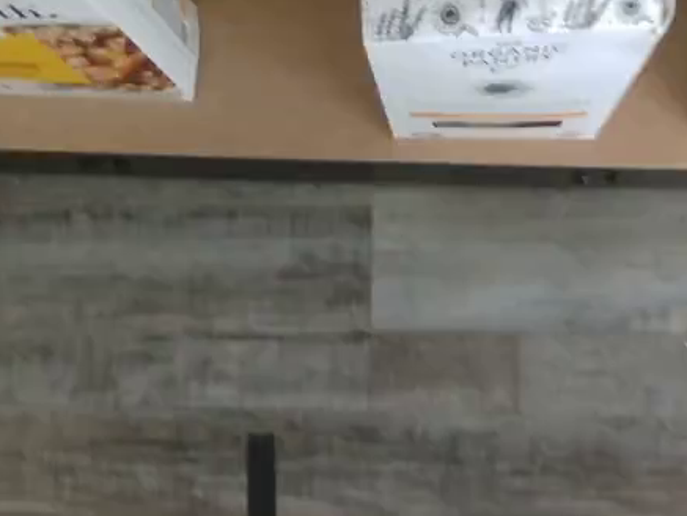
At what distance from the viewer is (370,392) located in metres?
0.619

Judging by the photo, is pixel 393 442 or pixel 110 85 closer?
pixel 110 85

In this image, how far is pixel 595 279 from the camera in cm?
60.9

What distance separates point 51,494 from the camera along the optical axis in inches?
25.18

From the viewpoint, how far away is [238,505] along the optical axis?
0.623 metres

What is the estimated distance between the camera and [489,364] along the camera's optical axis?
611mm

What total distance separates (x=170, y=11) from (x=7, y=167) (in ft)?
0.681

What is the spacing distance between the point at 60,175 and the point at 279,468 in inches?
9.68

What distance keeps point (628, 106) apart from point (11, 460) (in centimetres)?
45.5

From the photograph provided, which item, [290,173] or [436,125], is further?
[290,173]

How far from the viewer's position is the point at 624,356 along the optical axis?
600mm

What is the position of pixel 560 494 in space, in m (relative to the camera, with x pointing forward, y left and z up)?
(0.597, -0.139, -0.151)

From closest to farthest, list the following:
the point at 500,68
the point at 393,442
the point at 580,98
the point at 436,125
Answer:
the point at 500,68
the point at 580,98
the point at 436,125
the point at 393,442

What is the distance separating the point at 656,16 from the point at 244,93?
27.4cm

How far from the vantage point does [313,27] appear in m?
0.571

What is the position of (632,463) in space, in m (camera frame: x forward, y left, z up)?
(0.592, -0.184, -0.131)

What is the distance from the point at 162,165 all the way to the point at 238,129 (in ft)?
0.325

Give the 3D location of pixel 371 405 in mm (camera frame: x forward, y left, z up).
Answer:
(618, -18, -96)

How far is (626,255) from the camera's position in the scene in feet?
1.994

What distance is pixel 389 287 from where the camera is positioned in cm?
62.5

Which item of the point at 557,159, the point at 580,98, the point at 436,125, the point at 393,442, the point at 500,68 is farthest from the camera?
the point at 393,442

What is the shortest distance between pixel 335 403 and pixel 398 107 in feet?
0.728
